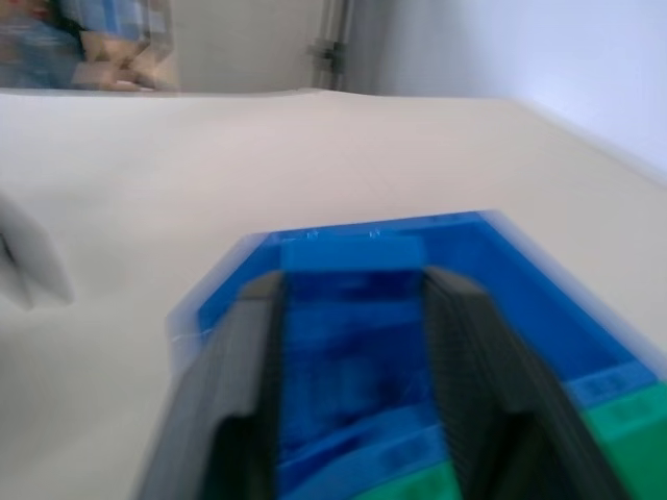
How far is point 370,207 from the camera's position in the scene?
379mm

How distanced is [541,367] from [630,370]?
0.403ft

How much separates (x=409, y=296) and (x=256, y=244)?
0.297 feet

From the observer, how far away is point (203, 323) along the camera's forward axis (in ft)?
0.575

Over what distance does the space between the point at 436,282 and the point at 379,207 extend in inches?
11.76

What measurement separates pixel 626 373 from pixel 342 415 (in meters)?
0.114

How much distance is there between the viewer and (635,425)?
0.131 meters

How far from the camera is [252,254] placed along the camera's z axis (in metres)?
0.174

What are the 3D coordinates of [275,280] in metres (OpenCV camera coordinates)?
(-0.011, 0.006, 0.084)

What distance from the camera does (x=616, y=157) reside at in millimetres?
557

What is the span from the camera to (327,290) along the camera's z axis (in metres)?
0.101

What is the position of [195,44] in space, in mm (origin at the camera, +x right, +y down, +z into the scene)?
(-290, -450, 898)

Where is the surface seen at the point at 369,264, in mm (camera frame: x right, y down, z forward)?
(10, 4, 98)

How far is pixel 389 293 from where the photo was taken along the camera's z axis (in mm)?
103

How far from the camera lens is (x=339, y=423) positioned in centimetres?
18.3

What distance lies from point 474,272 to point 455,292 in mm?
166

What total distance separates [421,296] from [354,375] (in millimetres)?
104

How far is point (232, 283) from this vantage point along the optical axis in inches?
6.83
